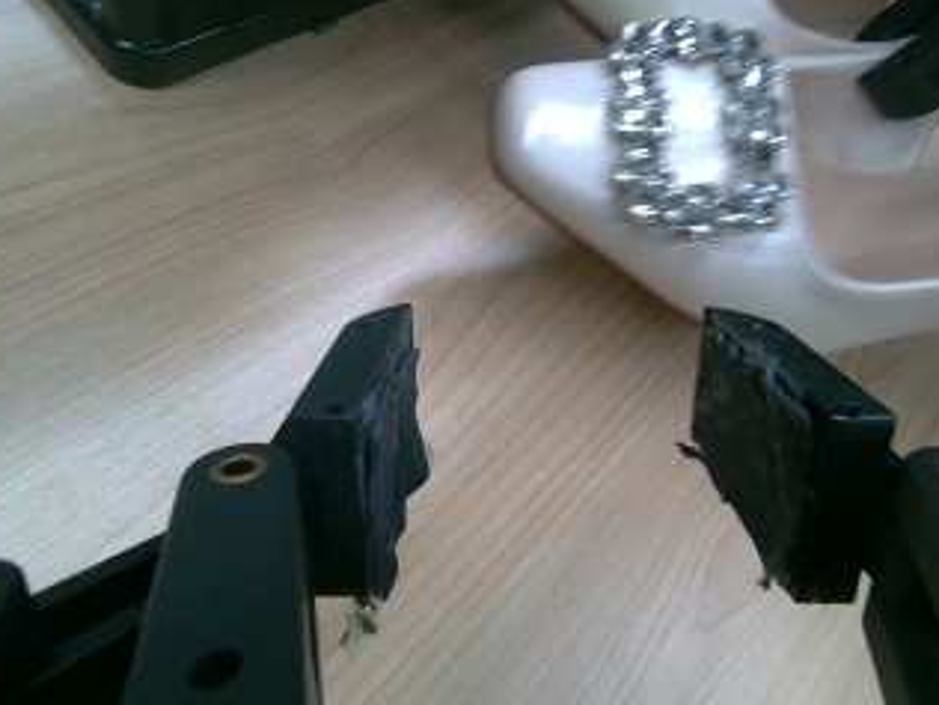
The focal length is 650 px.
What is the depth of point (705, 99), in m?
0.15
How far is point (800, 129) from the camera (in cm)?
19.7
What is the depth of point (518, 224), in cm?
22.1
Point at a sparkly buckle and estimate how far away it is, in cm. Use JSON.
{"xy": [699, 209], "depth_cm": 15.1}
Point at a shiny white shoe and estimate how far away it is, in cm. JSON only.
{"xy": [845, 284], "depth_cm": 16.1}
